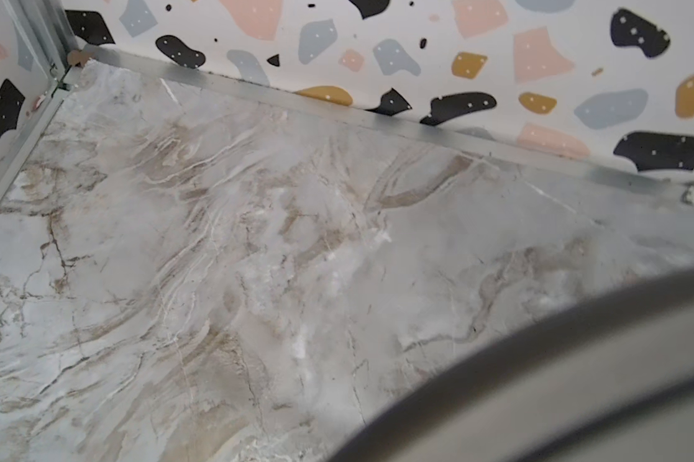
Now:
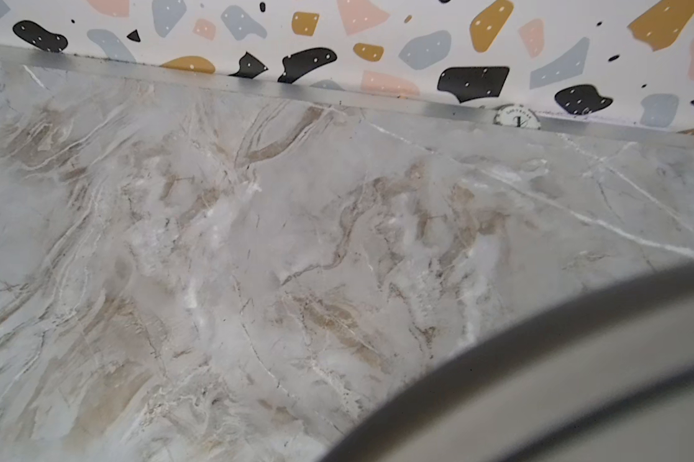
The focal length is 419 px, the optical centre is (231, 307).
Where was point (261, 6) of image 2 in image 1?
[422, 42]
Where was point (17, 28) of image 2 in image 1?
[160, 42]
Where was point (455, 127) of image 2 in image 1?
[635, 201]
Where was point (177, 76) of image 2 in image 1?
[311, 105]
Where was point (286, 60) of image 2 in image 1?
[435, 101]
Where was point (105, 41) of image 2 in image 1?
[244, 62]
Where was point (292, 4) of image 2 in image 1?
[458, 43]
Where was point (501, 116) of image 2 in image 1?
[692, 194]
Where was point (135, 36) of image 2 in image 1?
[275, 60]
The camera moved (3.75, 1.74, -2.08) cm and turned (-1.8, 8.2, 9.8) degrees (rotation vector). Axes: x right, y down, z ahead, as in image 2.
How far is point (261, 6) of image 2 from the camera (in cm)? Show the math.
In image 1: (422, 42)
Lens distortion: small, but non-square pixels can throw off triangulation
Estimated depth ≈ 34.2 cm
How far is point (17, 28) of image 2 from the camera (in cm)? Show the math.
In image 1: (160, 42)
Lens distortion: small, but non-square pixels can throw off triangulation
Estimated depth ≈ 38.9 cm
